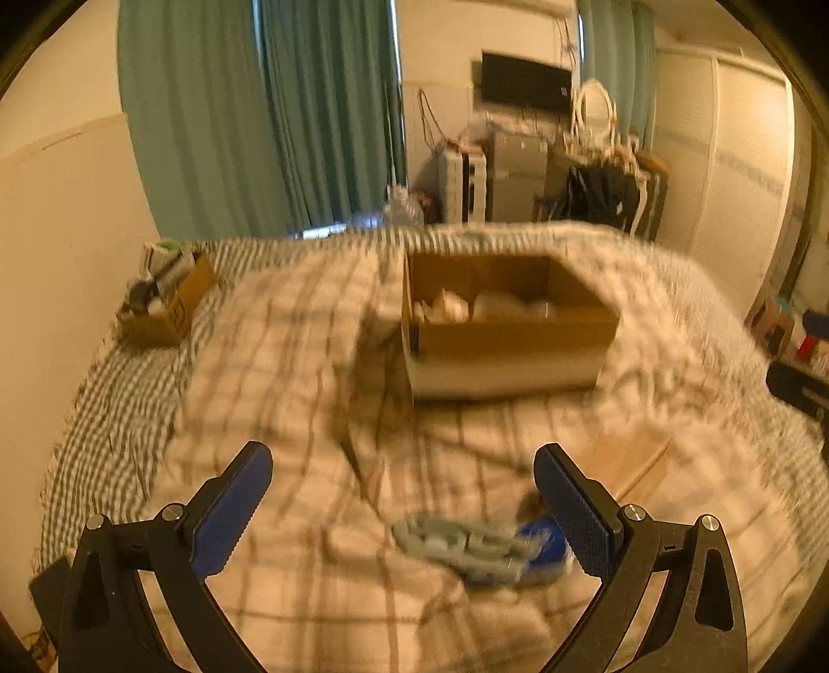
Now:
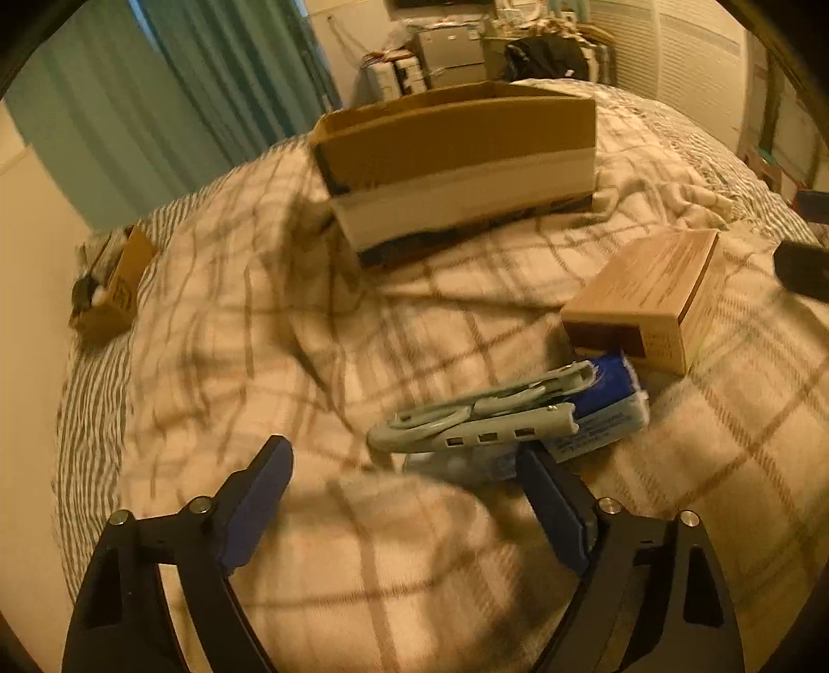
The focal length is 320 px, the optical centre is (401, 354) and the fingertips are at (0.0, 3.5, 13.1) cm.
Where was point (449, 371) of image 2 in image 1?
[456, 498]
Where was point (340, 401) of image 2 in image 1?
[374, 496]
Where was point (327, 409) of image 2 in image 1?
[360, 497]
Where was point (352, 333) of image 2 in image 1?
[391, 445]
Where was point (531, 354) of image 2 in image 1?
[513, 499]
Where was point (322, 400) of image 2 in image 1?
[357, 489]
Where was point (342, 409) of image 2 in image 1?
[376, 503]
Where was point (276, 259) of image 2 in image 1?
[348, 372]
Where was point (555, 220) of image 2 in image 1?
[560, 399]
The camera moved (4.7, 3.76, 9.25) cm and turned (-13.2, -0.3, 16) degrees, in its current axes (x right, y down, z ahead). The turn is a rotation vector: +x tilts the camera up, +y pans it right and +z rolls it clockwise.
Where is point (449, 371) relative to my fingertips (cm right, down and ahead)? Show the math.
Same point in image 1: (456, 498)
Lens distortion: too large to triangulate
Estimated depth ≈ 19.8 cm
Right of the camera = (x - centre x) · depth / focal length = (449 - 401) · 19.8 / 320 = 3.0 cm
Down from the camera = (y - centre y) · depth / focal length = (371 - 354) · 19.8 / 320 = 1.1 cm
From the fingertips = (right, down, depth) - fingertips = (3.0, 1.1, 19.8) - (0.0, 3.5, 13.1) = (3.0, -2.4, 6.7) cm
If I closed now, would that point be between the fingertips? no
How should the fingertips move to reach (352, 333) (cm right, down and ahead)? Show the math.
Same point in image 1: (391, 445)
Lens distortion: small
With the camera's turn undone = (391, 445) rotated by (13.2, 0.3, -16) degrees = (408, 369)
Parallax in x = 408 - 352 = 56 px
Pixels from centre = 408 - 401 = 7 px
Depth = (focal length · move right - pixels from centre · move ahead) / parallax = (320 · 4.7 - 7 · 9.25) / 56 = (1504 - 64.75) / 56 = 1439.25 / 56 = 25.7 cm
Right of the camera = (x - centre x) · depth / focal length = (352 - 401) · 25.7 / 320 = -3.9 cm
Down from the camera = (y - centre y) · depth / focal length = (333 - 354) · 25.7 / 320 = -1.7 cm
From the fingertips = (right, down, depth) - fingertips = (-3.9, -1.7, 25.7) - (0.0, 3.5, 13.1) = (-3.9, -5.2, 12.6) cm
If I closed now, would that point be between the fingertips? no
